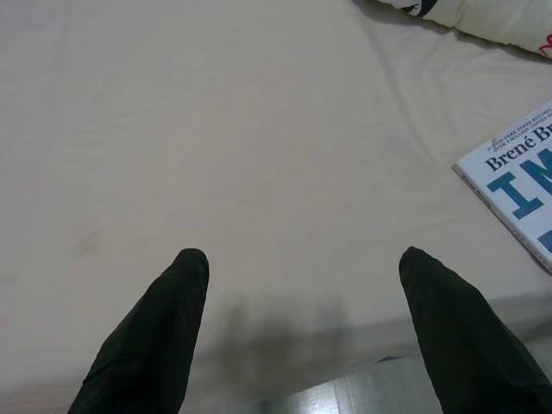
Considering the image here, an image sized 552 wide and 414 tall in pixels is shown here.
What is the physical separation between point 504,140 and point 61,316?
0.43 m

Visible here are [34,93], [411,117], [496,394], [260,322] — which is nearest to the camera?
[496,394]

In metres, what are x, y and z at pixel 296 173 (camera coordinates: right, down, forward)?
(0.018, -0.032, 0.347)

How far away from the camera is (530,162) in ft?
1.03

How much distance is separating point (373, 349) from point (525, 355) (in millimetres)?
237

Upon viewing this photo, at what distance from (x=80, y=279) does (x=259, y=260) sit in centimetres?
16.2

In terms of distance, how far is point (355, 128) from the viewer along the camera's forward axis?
1.201 feet

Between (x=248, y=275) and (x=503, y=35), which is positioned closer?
(x=248, y=275)

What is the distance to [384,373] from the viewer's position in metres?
0.66

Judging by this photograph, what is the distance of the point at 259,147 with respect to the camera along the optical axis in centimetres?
36.5

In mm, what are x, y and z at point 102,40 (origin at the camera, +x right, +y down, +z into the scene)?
(-237, -223, 466)

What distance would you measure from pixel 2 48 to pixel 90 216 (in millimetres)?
324

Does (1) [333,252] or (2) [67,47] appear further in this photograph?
(2) [67,47]

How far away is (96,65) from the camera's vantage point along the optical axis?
444mm

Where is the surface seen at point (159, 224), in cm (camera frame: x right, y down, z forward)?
(-11.3, 1.8, 33.1)

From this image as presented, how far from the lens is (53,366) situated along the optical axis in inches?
11.32

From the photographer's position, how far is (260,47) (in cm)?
43.4

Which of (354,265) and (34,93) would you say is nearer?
(354,265)

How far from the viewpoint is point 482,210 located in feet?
1.03

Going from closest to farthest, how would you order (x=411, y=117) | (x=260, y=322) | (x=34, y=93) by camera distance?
(x=260, y=322), (x=411, y=117), (x=34, y=93)

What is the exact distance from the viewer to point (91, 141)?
0.39 metres

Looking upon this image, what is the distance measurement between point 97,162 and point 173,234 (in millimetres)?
128

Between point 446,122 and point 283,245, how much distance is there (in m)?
0.21
